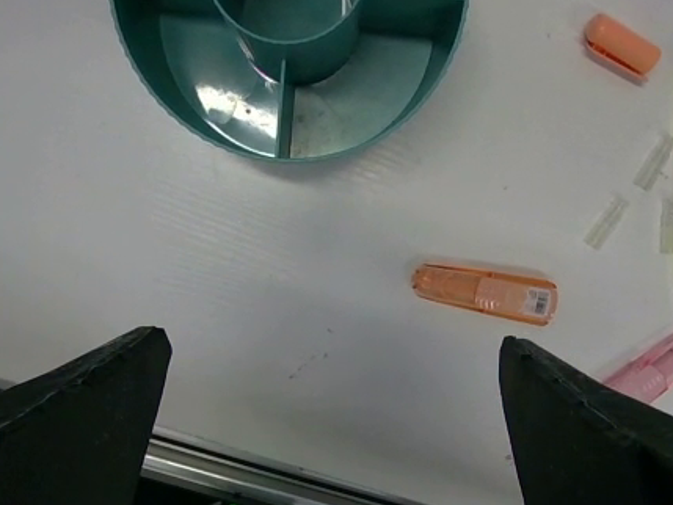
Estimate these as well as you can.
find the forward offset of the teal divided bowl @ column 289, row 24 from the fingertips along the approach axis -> 22.3 cm
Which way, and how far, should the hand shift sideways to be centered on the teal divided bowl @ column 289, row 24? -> Left by 3.0 cm
